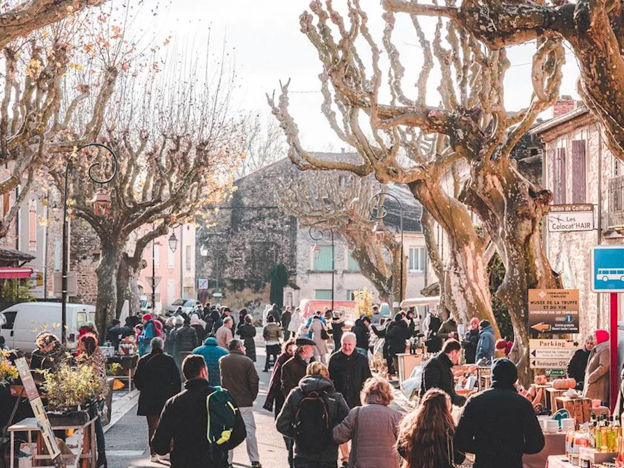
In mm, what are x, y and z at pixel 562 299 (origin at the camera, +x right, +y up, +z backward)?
(3962, -1042, -17307)

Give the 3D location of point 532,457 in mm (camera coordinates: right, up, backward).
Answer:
(2196, -2224, -10891)

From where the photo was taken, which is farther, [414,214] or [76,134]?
[414,214]

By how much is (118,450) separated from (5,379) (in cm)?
372

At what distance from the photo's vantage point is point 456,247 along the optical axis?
84.1 ft

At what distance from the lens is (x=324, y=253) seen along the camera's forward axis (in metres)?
70.5

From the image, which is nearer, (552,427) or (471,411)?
(471,411)

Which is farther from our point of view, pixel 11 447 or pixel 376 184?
pixel 376 184

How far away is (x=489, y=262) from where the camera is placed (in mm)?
34332

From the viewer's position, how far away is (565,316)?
1731 cm

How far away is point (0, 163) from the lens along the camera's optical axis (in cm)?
1731

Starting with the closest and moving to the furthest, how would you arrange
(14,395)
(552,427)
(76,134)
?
(552,427)
(14,395)
(76,134)

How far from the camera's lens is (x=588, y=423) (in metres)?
9.51

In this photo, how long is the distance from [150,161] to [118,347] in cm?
1197

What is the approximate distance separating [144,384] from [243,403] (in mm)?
1333

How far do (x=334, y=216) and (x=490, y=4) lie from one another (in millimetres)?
39227

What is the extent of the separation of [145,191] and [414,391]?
18.7 meters

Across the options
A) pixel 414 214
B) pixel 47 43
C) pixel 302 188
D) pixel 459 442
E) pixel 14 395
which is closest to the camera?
pixel 459 442

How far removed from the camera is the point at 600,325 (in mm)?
27339

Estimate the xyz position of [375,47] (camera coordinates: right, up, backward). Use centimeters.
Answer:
(146, 433, -2527)

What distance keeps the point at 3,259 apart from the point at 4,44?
24458 millimetres

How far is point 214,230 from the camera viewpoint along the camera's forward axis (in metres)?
74.3

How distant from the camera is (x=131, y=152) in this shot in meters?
33.8
